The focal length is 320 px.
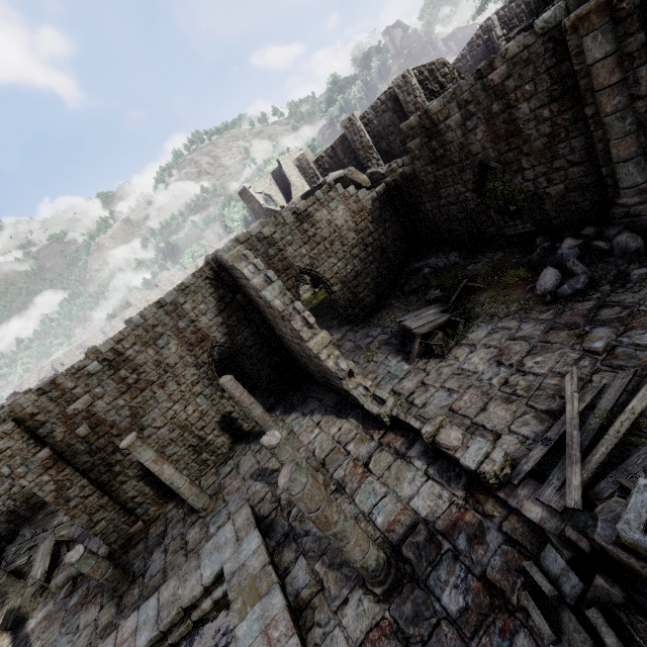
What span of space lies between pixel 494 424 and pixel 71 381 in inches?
561

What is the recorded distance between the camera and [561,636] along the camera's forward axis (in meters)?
4.55

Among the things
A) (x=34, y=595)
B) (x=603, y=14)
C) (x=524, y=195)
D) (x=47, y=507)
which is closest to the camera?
(x=603, y=14)

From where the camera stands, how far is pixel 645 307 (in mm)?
8023

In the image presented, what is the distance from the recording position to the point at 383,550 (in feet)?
22.4

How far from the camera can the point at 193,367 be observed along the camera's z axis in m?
13.9

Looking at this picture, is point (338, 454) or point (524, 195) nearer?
point (338, 454)

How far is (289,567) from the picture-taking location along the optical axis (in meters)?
7.95

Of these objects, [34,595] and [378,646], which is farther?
[34,595]

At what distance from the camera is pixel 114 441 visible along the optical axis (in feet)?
42.2

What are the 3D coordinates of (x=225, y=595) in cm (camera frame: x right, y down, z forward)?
(-264, 736, 874)

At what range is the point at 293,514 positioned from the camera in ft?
30.5

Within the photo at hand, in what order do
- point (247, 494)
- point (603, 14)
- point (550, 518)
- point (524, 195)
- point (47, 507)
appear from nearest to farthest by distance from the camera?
1. point (550, 518)
2. point (603, 14)
3. point (247, 494)
4. point (524, 195)
5. point (47, 507)

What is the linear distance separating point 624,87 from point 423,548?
38.8 feet

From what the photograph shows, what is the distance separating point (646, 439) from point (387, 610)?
5.60 meters

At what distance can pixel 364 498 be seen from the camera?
8.30 m

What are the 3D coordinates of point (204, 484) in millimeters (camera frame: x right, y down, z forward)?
(-4948, 6717, 13477)

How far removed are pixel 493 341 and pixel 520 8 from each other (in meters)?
28.0

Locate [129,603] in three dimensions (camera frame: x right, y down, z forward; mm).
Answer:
(-6115, 8830, 10219)

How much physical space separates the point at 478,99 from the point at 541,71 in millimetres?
1996

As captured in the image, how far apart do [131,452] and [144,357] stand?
3972 millimetres

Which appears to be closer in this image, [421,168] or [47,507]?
[421,168]

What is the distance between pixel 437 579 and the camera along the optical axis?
5.95 metres
